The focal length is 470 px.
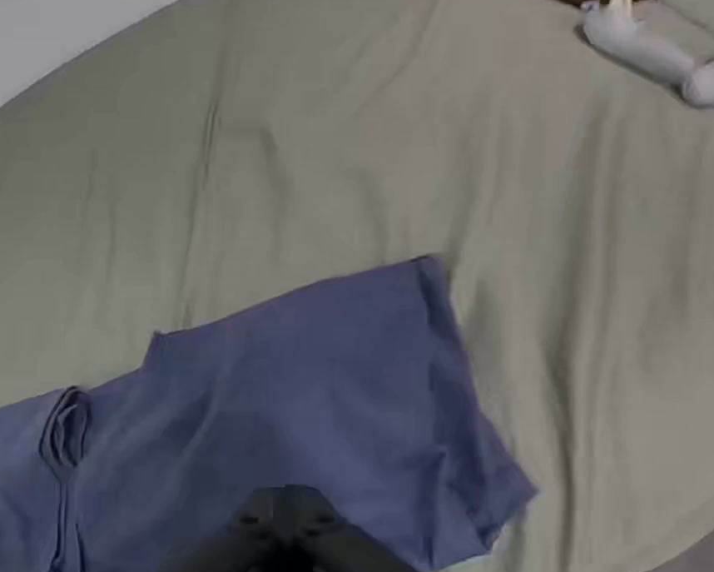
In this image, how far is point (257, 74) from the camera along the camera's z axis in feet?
1.66

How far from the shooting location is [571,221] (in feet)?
0.95

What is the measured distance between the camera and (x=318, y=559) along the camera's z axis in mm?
75

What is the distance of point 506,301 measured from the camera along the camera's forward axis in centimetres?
26.6

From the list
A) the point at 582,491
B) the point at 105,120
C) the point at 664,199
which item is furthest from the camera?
the point at 105,120

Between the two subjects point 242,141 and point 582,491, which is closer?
point 582,491

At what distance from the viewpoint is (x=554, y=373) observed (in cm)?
23.4

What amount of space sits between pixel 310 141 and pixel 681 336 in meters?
0.32

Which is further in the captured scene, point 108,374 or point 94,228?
point 94,228

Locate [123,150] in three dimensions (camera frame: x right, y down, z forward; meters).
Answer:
(-0.261, -0.158, 0.479)

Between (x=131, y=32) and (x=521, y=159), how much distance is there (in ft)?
2.94

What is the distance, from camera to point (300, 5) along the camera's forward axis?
628mm

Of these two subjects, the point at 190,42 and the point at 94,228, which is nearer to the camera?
the point at 94,228

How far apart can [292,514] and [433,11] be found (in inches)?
22.98

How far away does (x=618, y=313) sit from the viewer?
24.5 cm

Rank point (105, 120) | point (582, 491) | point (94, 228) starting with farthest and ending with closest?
point (105, 120) → point (94, 228) → point (582, 491)

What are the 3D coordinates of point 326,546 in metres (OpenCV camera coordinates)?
(-0.004, 0.047, 0.078)

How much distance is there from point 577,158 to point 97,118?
595 mm

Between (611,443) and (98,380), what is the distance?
31.8 cm

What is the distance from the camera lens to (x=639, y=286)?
252 millimetres

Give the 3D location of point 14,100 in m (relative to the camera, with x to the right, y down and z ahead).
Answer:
(-0.768, -0.442, 0.837)

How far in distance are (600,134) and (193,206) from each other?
338 mm

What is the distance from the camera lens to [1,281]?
0.40 m
